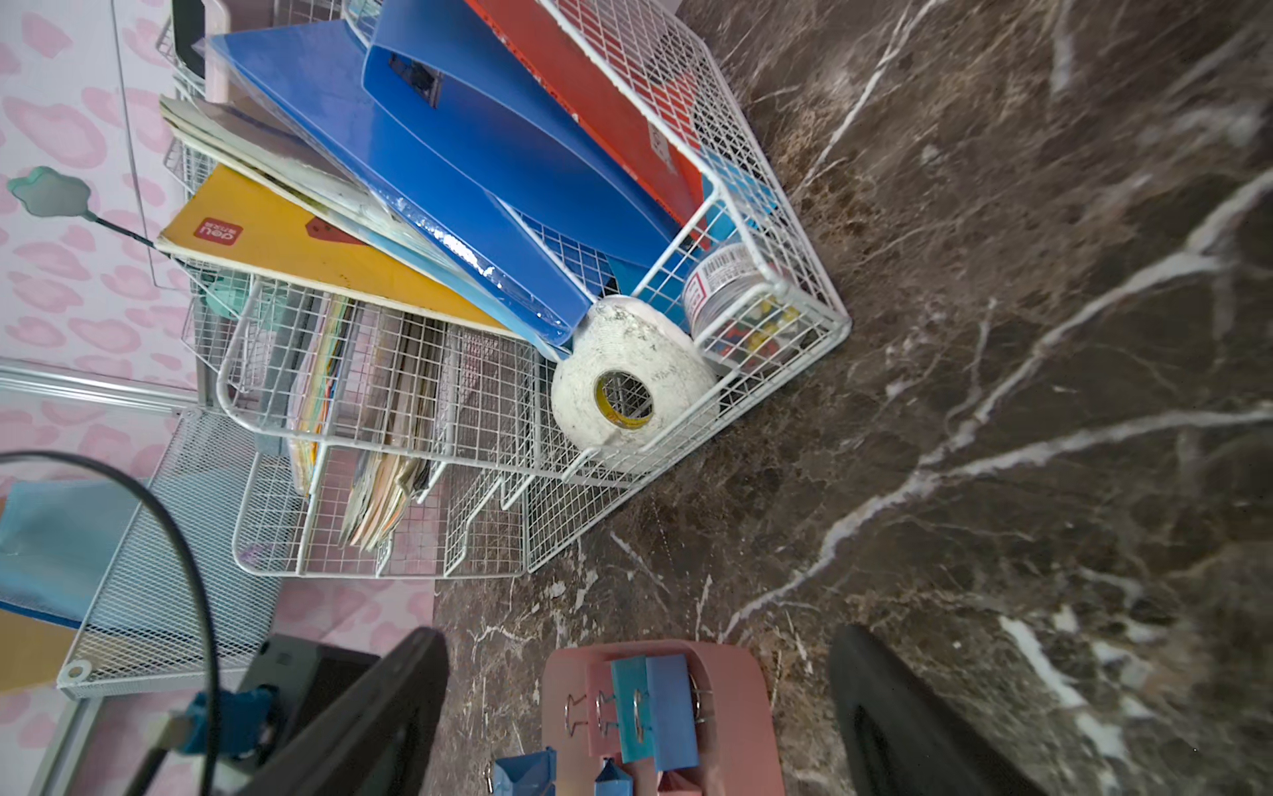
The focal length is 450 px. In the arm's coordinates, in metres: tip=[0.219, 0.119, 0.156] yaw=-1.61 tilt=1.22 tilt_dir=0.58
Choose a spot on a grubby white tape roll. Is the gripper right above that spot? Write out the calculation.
Grubby white tape roll: at (634, 374)
Spot straight below the gripper: (958, 637)
Error right in the image ≈ -0.113 m
Error up in the image ≈ 0.129 m
Image right, in the arm's axes = (cos(yaw), sin(yaw)) = (cos(-1.61), sin(-1.61)) = (-0.039, -0.999)
Image up, in the arm's axes = (-sin(yaw), cos(yaw)) = (0.999, -0.039)
Move = error right × image right + error up × image up = -0.113 × (-0.039, -0.999) + 0.129 × (0.999, -0.039) = (0.133, 0.108) m
Goal = tip + move = (0.219, 0.119) + (0.133, 0.108) = (0.352, 0.227) m
Distance to move = √(0.133² + 0.108²) = 0.171 m
Lined up (within 0.02 m)? 0.171 ≥ 0.02, so no
